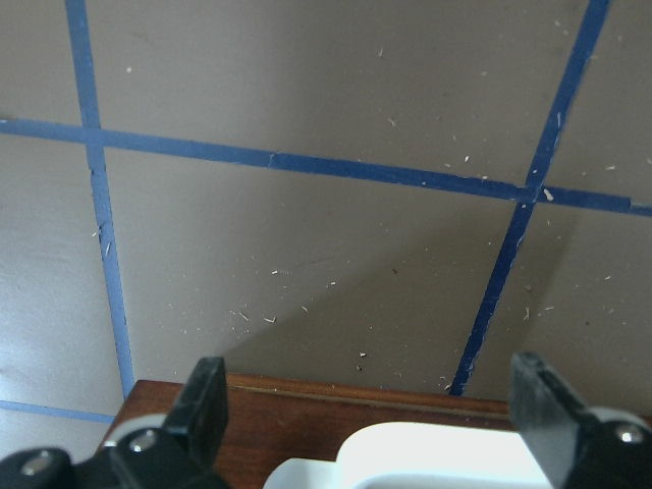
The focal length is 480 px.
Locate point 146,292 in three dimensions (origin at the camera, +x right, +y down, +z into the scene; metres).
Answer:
(-0.123, 0.032, 0.311)

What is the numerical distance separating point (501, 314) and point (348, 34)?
19.0 cm

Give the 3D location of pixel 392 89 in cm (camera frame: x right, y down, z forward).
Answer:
(2.9, -7.6, 23.6)

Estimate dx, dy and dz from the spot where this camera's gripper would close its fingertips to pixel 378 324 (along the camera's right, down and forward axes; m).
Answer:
(0.017, 0.014, 0.151)

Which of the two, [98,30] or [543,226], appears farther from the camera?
[543,226]

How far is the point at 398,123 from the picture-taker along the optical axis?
244 millimetres

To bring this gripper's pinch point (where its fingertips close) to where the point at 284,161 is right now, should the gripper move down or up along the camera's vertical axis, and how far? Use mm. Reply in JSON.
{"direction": "up", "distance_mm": 83}

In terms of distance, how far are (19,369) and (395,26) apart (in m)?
0.356

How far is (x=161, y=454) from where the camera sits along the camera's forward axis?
3.60 inches

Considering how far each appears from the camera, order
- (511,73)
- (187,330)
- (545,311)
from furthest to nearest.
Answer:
(187,330)
(545,311)
(511,73)

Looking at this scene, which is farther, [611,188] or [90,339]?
[90,339]

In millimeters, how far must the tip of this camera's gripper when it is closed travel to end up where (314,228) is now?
130

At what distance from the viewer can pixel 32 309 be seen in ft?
1.068

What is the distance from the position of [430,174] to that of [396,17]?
80 mm

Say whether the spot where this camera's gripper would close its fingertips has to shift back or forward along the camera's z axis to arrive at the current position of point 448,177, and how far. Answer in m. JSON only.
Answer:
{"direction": "forward", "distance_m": 0.098}

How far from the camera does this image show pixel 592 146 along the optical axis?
0.243 meters

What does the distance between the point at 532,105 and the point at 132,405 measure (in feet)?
0.991

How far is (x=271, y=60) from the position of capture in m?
0.233

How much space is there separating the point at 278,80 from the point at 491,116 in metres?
0.108

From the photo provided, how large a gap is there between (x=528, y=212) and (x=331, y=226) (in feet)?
0.361

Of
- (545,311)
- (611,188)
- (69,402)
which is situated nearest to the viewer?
(611,188)

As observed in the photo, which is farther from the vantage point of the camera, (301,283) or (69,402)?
(69,402)

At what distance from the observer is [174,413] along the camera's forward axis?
0.360 feet

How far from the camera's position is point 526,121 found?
0.784 ft

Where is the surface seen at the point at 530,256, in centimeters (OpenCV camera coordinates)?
(11.4, 0.8, 27.7)

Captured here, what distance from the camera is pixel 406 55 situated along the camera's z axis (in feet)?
0.746

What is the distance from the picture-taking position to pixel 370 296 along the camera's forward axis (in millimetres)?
300
